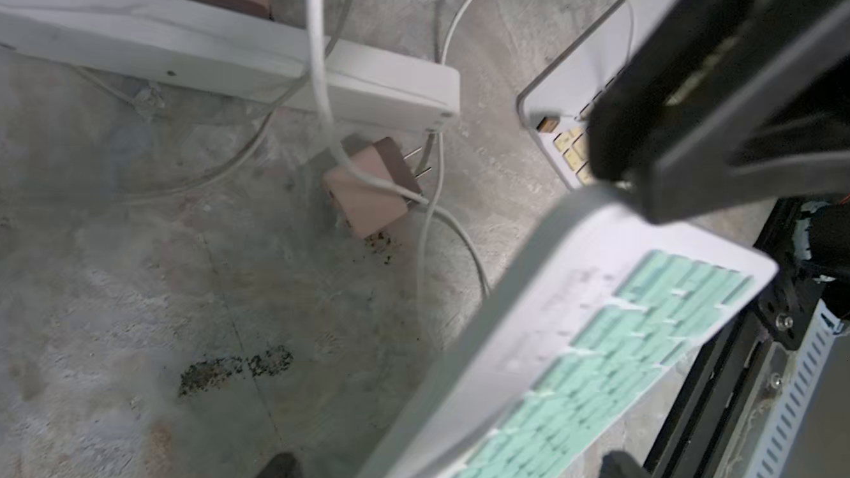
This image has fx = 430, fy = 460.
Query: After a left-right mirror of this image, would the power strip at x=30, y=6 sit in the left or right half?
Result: right
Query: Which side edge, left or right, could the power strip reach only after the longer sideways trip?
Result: right
